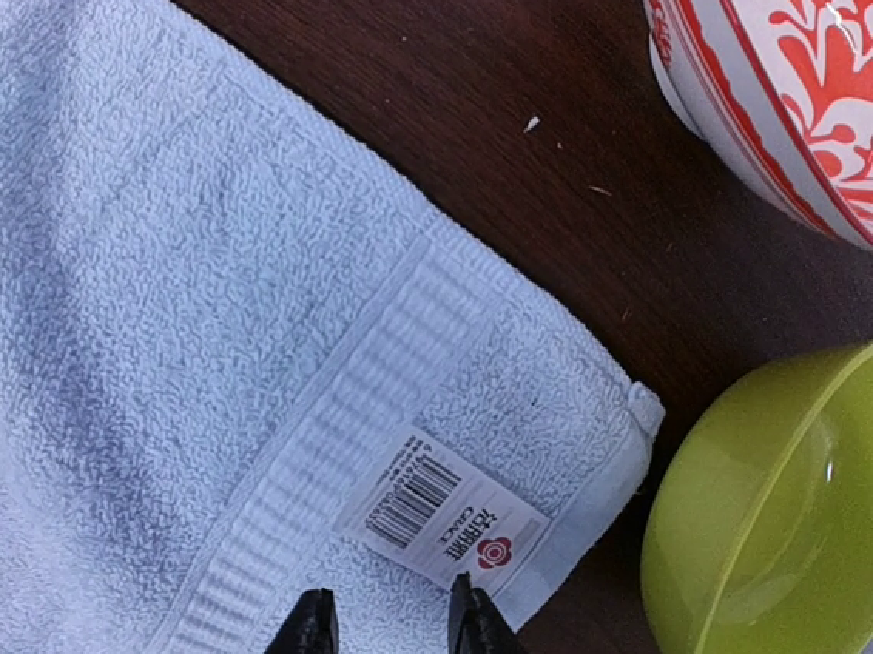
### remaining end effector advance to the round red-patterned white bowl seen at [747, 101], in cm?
1.4 cm

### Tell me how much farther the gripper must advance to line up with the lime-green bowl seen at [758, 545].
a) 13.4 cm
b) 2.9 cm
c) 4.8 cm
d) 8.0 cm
b) 2.9 cm

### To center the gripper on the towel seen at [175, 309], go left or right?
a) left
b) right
a) left

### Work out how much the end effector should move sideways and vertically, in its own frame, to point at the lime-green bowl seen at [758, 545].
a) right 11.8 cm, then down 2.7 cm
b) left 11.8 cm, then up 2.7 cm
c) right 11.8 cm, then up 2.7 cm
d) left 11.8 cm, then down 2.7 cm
a) right 11.8 cm, then down 2.7 cm

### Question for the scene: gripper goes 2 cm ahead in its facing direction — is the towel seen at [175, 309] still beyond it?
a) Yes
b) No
a) Yes

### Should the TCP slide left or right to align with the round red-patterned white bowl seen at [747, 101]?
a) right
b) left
a) right

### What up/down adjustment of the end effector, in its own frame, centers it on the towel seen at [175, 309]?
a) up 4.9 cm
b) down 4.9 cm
a) up 4.9 cm

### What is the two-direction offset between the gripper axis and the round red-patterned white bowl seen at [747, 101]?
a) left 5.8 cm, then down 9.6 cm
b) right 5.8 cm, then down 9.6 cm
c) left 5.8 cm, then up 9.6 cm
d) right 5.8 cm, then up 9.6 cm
d) right 5.8 cm, then up 9.6 cm

